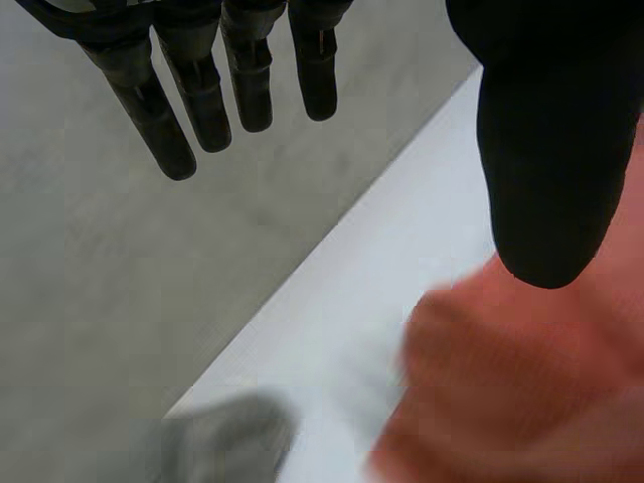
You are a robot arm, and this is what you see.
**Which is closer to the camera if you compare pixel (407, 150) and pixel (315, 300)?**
Pixel (315, 300)

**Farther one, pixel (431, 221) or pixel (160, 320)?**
Pixel (160, 320)

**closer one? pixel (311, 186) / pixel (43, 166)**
Pixel (43, 166)

